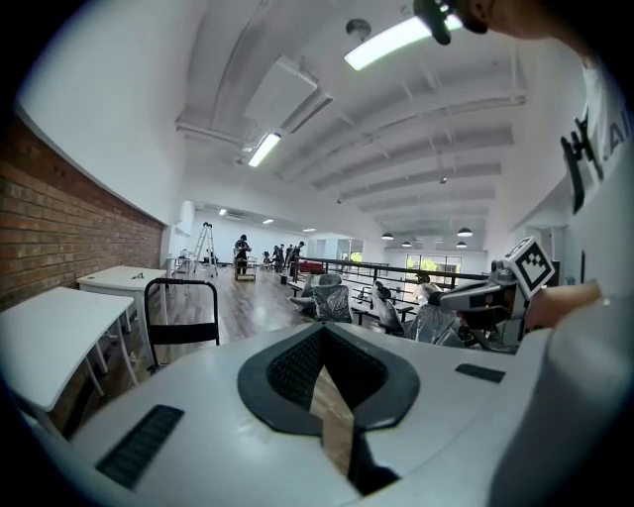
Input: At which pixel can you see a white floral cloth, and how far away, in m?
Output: I don't see any white floral cloth in this image.
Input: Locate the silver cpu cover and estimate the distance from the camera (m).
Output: I don't see the silver cpu cover anywhere in the frame.
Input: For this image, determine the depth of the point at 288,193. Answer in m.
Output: The camera sees the point at 288,193 at a depth of 4.45 m.
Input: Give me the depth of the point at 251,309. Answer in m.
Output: Seen from the camera, the point at 251,309 lies at a depth of 2.46 m.
